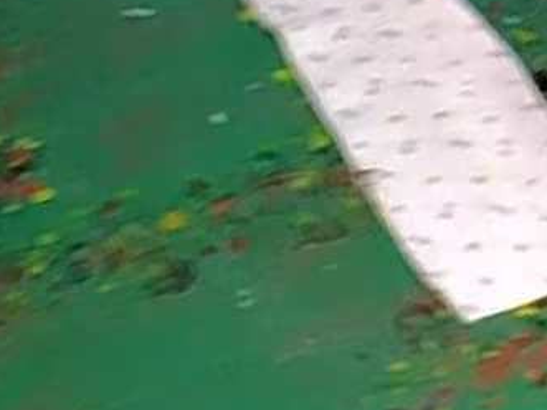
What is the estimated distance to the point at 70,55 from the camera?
2.457 ft

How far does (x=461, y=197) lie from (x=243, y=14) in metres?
0.194

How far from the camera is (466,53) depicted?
71.9 cm

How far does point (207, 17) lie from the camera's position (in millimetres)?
760

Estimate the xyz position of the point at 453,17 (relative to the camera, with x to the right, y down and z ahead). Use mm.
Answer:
(111, -116, 736)

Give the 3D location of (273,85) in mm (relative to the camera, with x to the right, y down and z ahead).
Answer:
(0, -72, 725)

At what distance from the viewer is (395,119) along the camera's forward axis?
700 mm

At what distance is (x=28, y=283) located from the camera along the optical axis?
2.152ft

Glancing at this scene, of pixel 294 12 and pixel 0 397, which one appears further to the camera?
pixel 294 12

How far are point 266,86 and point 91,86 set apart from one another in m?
0.105

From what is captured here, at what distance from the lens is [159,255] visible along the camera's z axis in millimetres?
660

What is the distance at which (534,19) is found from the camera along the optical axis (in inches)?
29.58

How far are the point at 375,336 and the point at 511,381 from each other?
0.238 ft

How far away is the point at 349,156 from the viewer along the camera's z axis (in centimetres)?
69.1

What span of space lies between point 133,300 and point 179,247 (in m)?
0.040

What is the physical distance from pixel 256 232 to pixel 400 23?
17.2cm

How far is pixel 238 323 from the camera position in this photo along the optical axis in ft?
2.069

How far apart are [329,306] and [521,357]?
0.336 ft

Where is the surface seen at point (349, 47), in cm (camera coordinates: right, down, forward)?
(4.7, -9.7, 73.6)
